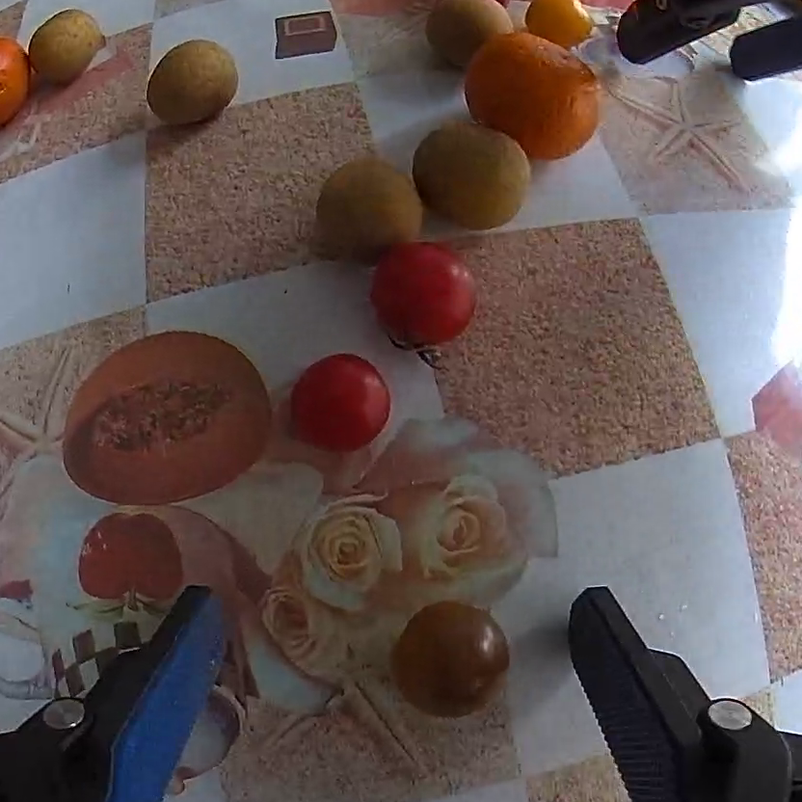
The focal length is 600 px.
Operator: Which way should the camera pan to bring the yellow tomato seen at (554,17) to the middle of the frame: left or right?
Robot: right
Operator: In standard image pixel coordinates, would the check x(the small orange fruit seen at (533,91)) > x(the red fruit seen at (340,400)) pass?
Robot: yes
Operator: Suppose the small orange fruit seen at (533,91) and the red fruit seen at (340,400) swapped spots. In the image, which side of the red fruit seen at (340,400) would the small orange fruit seen at (533,91) then be on: right or left?
Robot: left
Operator: Cutting away the image from the top down, is the small orange fruit seen at (533,91) gone before the red fruit seen at (340,400)?
Robot: yes
Operator: Is it false that the yellow tomato seen at (554,17) sits left of the photo's centre?
Robot: yes
Operator: Which of the small orange fruit seen at (533,91) or the red fruit seen at (340,400) sits with a smaller gap to the image's upper border?
Robot: the small orange fruit
